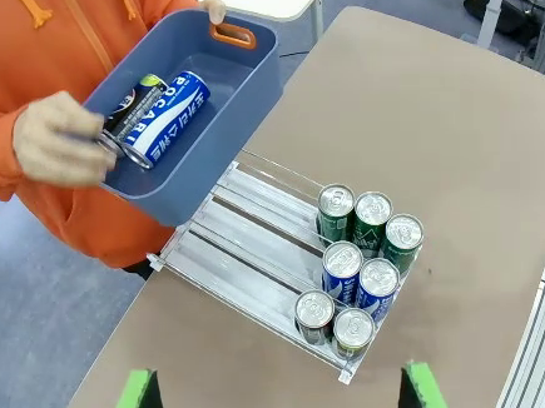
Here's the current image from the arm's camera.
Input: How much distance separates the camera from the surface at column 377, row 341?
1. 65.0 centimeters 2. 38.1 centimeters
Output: 1. 65.0 centimeters
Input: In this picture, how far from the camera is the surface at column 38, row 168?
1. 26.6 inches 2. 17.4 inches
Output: 2. 17.4 inches
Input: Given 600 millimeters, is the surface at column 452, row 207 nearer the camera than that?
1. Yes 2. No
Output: 2. No
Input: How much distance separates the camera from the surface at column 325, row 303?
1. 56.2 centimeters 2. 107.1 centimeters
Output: 1. 56.2 centimeters
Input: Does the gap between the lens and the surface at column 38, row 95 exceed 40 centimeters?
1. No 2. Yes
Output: 2. Yes
